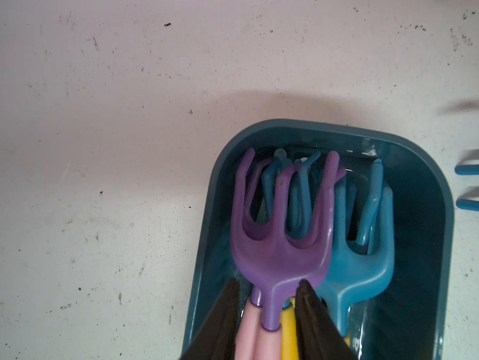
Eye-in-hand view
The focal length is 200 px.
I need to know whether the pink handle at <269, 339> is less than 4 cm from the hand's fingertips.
no
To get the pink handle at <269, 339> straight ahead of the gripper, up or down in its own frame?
down
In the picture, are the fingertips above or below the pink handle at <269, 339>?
above
